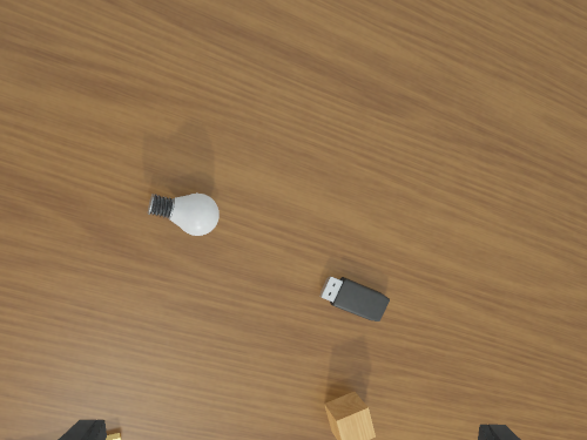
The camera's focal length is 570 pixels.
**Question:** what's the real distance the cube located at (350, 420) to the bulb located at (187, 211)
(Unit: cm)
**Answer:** 16.6

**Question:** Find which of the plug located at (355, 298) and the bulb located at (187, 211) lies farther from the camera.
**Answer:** plug

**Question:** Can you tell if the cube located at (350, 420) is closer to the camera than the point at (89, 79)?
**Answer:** no

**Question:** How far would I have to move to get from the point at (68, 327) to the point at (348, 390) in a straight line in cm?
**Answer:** 17.9

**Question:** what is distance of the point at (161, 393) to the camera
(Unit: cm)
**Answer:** 33.7

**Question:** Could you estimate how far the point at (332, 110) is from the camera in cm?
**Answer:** 33.6

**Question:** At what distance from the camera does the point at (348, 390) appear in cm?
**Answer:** 37.5

